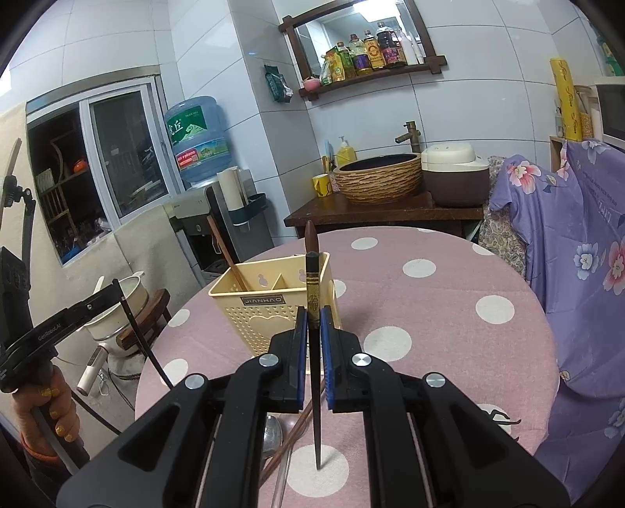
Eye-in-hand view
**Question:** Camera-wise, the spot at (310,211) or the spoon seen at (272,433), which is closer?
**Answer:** The spoon seen at (272,433).

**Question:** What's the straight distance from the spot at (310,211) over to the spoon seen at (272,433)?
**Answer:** 35.0 in.

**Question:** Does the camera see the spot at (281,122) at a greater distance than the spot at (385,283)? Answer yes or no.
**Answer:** Yes.

